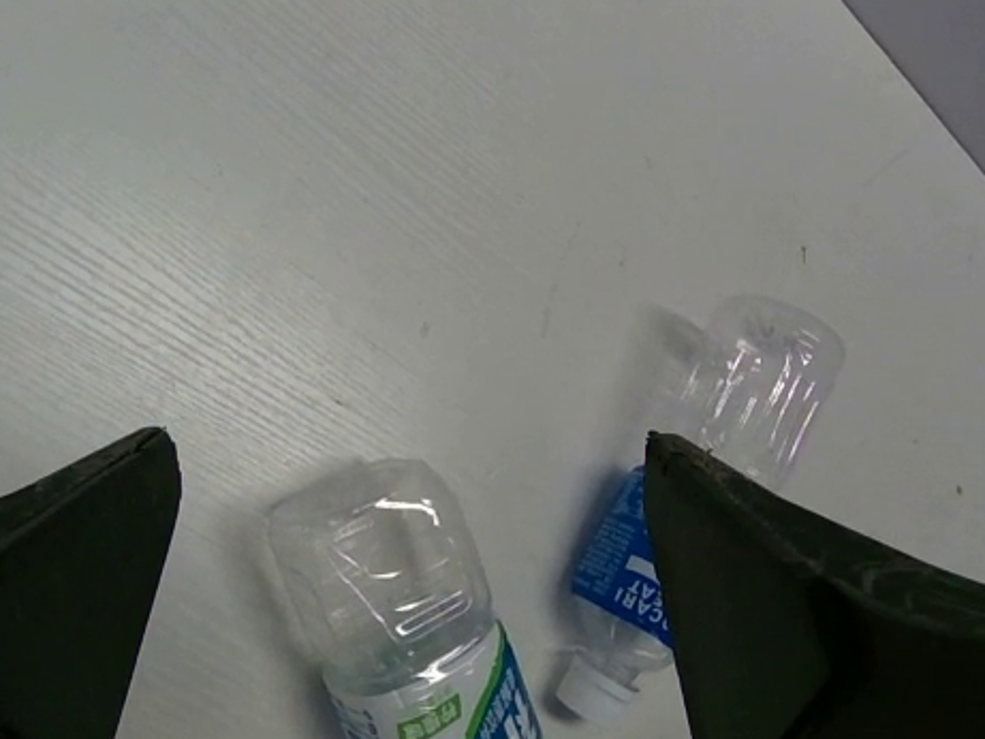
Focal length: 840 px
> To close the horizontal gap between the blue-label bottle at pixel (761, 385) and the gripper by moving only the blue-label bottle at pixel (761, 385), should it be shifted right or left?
Left
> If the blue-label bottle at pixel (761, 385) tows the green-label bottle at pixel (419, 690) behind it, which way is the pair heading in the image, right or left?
Right
